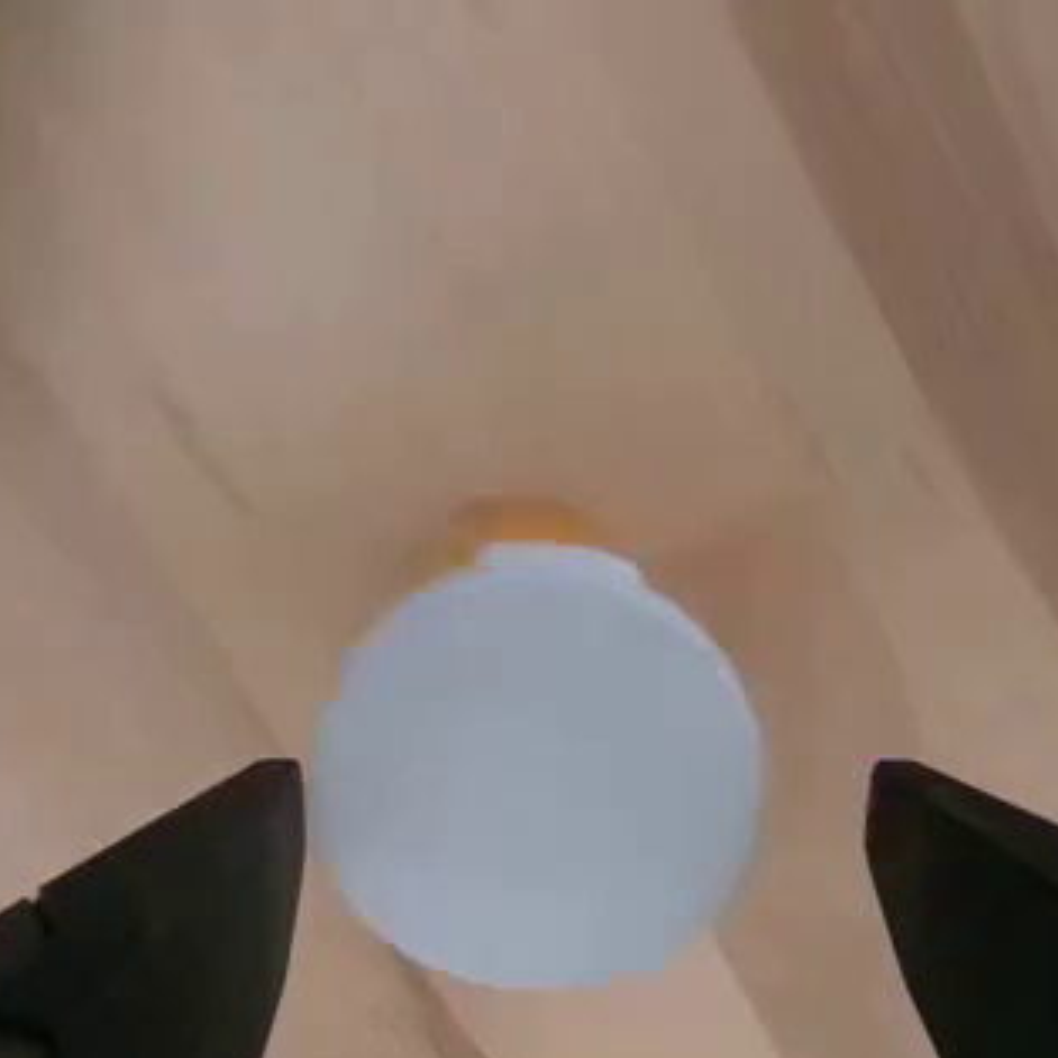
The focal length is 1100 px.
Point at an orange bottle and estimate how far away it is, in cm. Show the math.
Location: (537, 773)
Edges: (375, 625), (697, 931)
Size in pixels = √((697 − 375)² + (931 − 625)²) = 444 px
Real size ≈ 4.6 cm
Depth = focal length × real size ÷ size in pixels = 1100 × 4.6 ÷ 444 = 11.4 cm
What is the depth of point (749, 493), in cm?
16.9
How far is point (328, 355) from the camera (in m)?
0.163
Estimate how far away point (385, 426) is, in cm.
16.6
